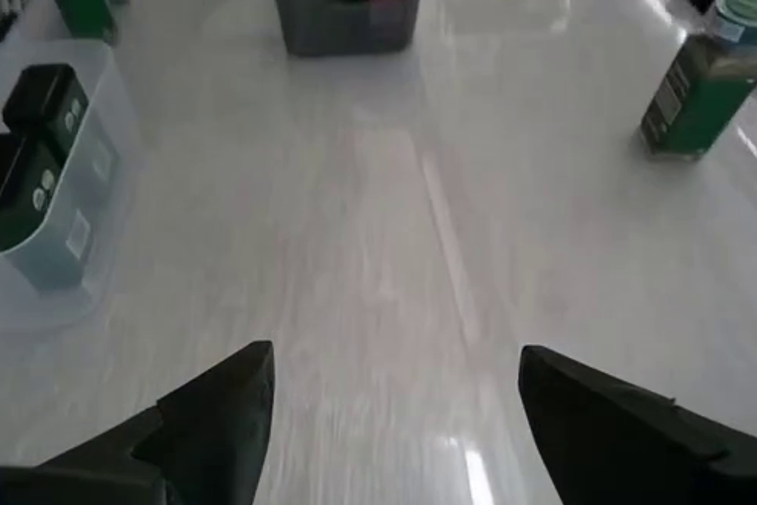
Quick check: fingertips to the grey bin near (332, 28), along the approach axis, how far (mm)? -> 417 millimetres
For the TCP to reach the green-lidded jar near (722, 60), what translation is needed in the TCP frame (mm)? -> right 235 millimetres, up 77 millimetres, forward 264 millimetres
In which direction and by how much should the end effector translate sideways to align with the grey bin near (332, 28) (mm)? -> left 31 millimetres
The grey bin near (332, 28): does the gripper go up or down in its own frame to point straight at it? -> up
